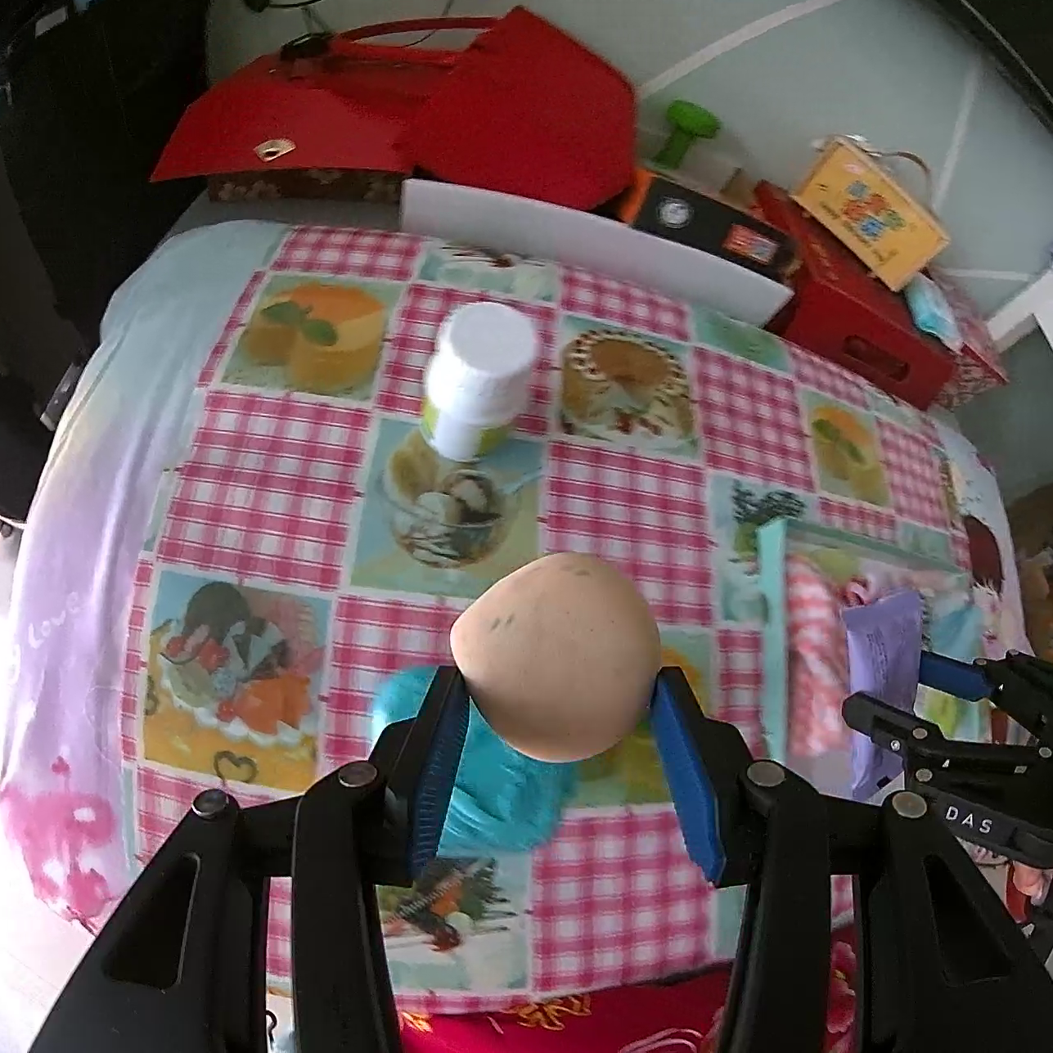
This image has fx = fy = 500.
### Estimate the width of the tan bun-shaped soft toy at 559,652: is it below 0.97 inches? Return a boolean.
false

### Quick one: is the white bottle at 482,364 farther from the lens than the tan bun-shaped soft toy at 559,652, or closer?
farther

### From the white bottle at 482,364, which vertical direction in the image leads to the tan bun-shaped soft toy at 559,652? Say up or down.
down

